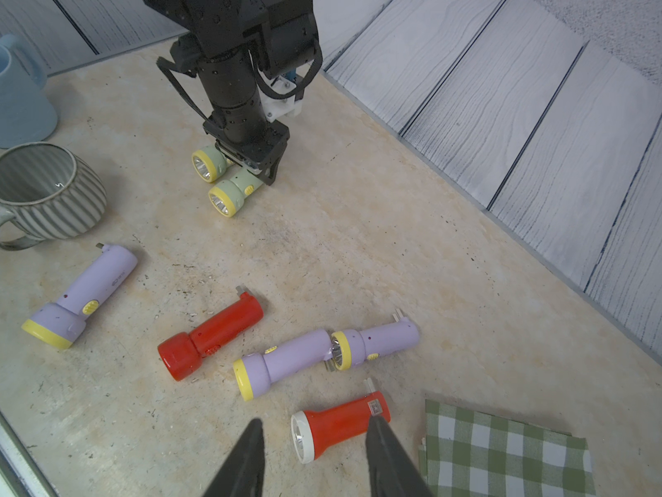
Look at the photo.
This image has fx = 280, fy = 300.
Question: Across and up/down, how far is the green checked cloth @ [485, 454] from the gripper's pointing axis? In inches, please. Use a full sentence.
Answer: Aligning the claw with the green checked cloth @ [485, 454] in the gripper's own frame takes 8.0 in right and 10.3 in down.

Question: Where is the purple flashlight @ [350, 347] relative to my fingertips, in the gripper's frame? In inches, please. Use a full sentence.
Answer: In the end effector's own frame, reaching the purple flashlight @ [350, 347] takes a move of 1.4 in right, 5.9 in down and 7.9 in forward.

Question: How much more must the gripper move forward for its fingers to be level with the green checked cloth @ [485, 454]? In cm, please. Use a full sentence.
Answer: The approach-axis offset between the TCP and the green checked cloth @ [485, 454] is 14.9 cm.

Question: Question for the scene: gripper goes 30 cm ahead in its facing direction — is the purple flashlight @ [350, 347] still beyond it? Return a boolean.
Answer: false

